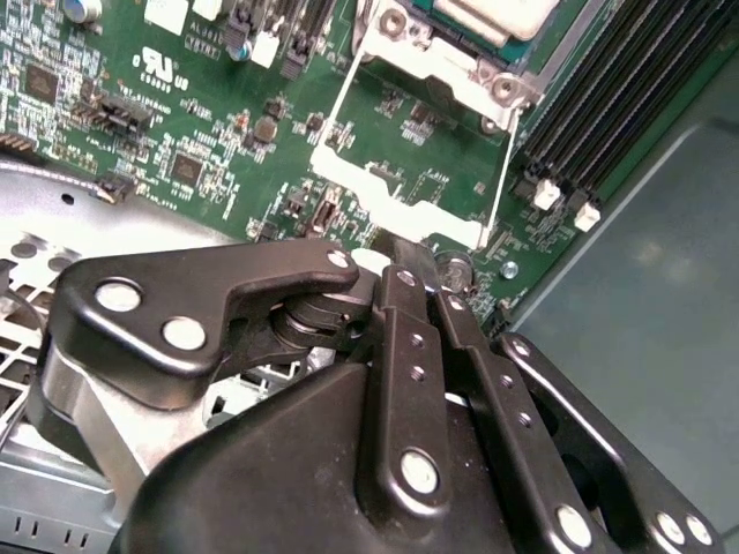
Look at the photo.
Of pixel (672, 523) and pixel (84, 161), the shallower in depth is pixel (672, 523).
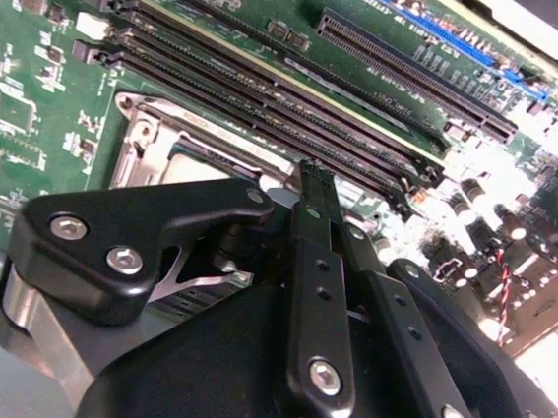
Of pixel (243, 65) and pixel (254, 356), the shallower in depth is pixel (254, 356).
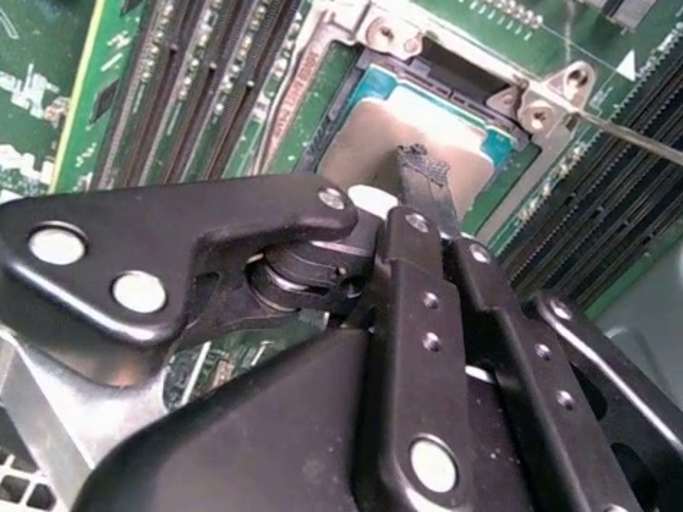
Of pixel (96, 215) and pixel (436, 39), the shallower in depth is pixel (96, 215).
